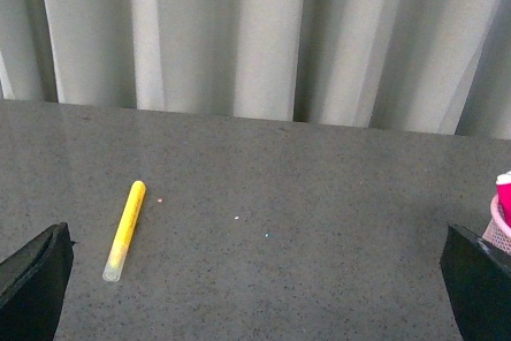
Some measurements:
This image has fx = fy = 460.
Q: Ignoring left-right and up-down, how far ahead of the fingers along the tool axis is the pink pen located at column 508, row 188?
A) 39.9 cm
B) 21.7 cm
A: B
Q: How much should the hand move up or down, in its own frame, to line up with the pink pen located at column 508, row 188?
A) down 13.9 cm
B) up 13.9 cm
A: A
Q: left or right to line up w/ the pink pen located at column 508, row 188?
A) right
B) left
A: A
